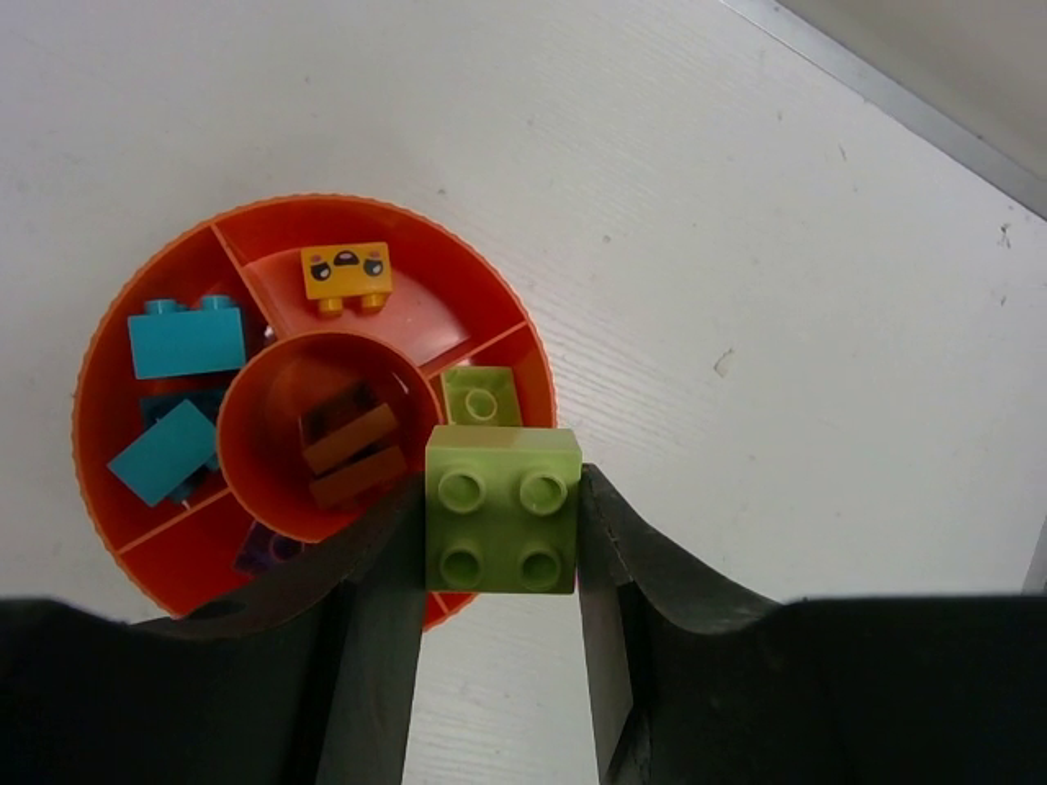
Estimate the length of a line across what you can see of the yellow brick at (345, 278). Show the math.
Actual size ≈ 3.1 cm
Edges: (305, 283), (389, 274)
Size in the image = √((389 − 305)² + (283 − 274)²) = 84 px
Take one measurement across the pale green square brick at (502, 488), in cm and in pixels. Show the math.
Actual size ≈ 3.5 cm
Edges: (501, 592), (504, 427)
Size in the image = √((504 − 501)² + (592 − 427)²) = 165 px
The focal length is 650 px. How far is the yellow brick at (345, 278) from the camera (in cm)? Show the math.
Depth = focal length × actual size ÷ size in the image = 650 × 3.1 ÷ 84 = 24.0 cm
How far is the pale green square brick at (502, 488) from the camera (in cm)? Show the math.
Depth = focal length × actual size ÷ size in the image = 650 × 3.5 ÷ 165 = 13.8 cm
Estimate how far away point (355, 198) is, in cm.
20.8
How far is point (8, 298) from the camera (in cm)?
25.9
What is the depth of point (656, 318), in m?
0.341
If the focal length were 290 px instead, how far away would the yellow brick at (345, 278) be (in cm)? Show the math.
Depth = focal length × actual size ÷ size in the image = 290 × 3.1 ÷ 84 = 10.7 cm
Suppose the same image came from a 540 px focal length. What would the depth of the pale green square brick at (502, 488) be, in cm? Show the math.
Depth = focal length × actual size ÷ size in the image = 540 × 3.5 ÷ 165 = 11.5 cm
